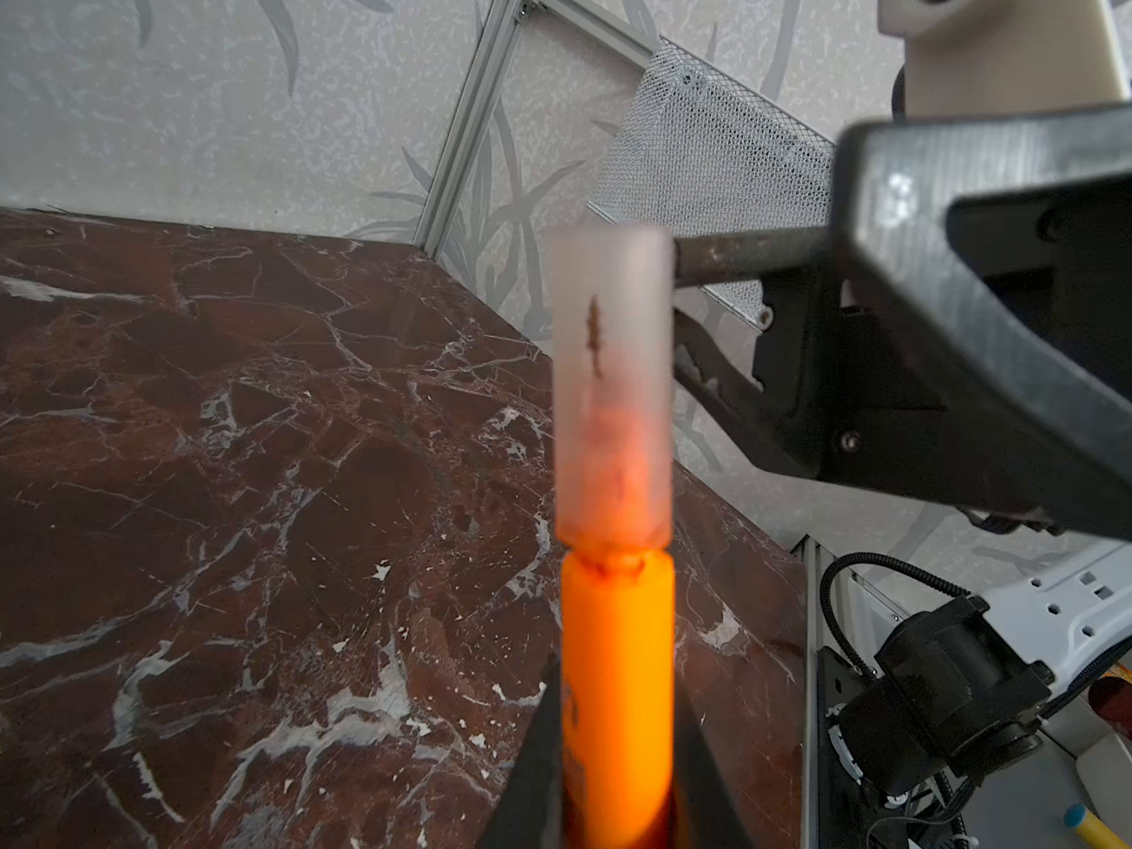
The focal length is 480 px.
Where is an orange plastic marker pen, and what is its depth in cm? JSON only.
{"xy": [609, 263], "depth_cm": 5.1}
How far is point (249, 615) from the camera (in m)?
0.241
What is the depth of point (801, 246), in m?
0.123
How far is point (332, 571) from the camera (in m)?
0.280
